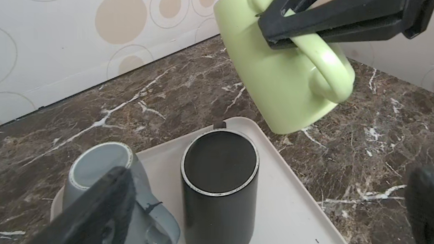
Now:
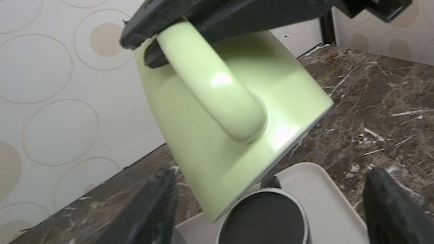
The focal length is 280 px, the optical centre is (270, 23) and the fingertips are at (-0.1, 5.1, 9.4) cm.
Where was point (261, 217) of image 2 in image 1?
[221, 147]
